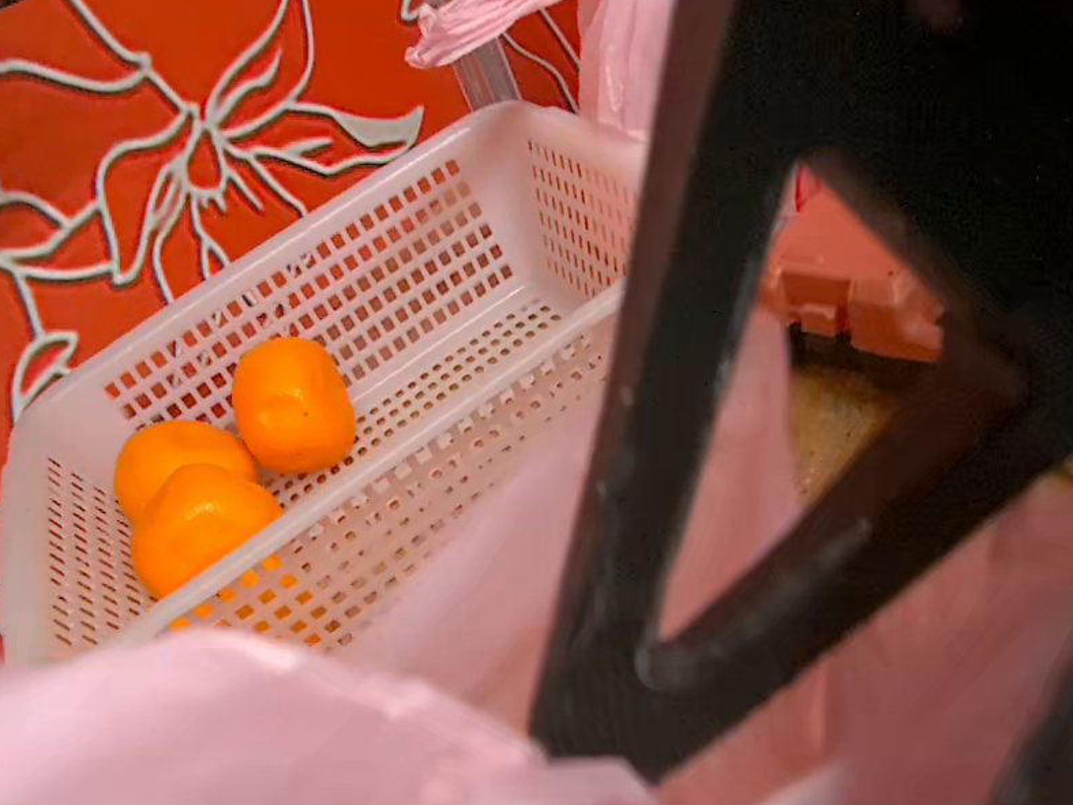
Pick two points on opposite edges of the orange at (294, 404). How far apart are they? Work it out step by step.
Actual span ≈ 6.1 cm
Edges: (238, 419), (346, 392)
Apparent span = √((346 − 238)² + (419 − 392)²) = 111 px
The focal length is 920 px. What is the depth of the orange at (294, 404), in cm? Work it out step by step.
Distance = focal length × actual span ÷ apparent span = 920 × 6.1 ÷ 111 = 50.6 cm
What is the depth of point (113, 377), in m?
0.533
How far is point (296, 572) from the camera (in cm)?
36.4
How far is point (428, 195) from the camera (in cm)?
57.3
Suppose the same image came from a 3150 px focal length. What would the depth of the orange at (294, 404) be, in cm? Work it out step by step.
Distance = focal length × actual span ÷ apparent span = 3150 × 6.1 ÷ 111 = 173.1 cm
